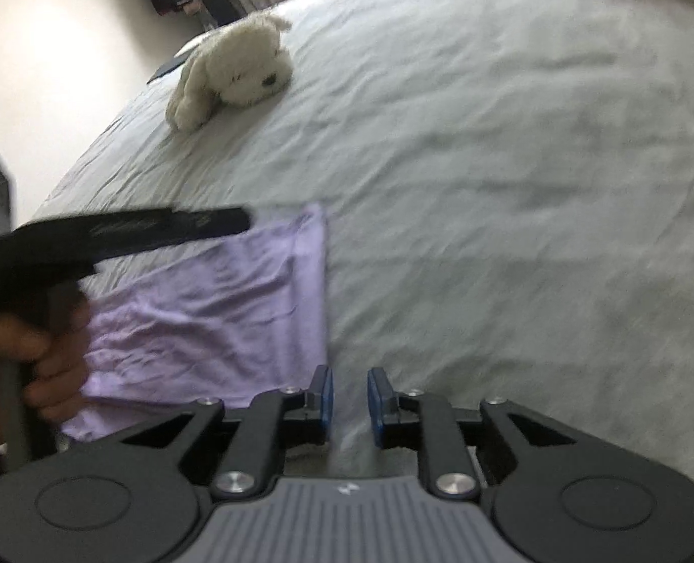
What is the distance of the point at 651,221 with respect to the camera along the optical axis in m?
0.16

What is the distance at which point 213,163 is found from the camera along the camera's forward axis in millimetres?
404

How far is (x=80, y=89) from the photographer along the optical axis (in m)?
1.44

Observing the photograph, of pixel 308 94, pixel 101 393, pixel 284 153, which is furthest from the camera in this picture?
pixel 308 94

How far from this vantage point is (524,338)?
6.12 inches

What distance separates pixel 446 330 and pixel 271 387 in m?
0.10

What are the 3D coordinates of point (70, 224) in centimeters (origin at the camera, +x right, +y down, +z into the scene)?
(-12.0, -2.5, 13.0)

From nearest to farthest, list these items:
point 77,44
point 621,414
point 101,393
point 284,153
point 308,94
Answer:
1. point 621,414
2. point 101,393
3. point 284,153
4. point 308,94
5. point 77,44

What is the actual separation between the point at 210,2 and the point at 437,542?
110.30 inches

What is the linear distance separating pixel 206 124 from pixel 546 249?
507 millimetres

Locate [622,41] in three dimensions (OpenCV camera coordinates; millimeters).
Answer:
(289, -253, 252)

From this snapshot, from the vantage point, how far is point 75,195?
0.70 metres

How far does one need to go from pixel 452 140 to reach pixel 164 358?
0.847 ft

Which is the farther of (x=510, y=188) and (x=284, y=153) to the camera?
(x=284, y=153)

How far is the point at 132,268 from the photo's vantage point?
0.34m

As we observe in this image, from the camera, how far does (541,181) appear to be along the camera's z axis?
20.4 centimetres

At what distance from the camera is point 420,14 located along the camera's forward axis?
1.541 ft

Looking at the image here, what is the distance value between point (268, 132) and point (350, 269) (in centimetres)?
24.8

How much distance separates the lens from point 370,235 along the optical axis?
0.23m

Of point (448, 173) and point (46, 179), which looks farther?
point (46, 179)

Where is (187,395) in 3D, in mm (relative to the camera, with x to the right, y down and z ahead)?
(-96, 69, 205)

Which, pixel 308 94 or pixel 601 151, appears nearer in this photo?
pixel 601 151

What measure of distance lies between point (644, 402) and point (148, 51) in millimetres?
2605
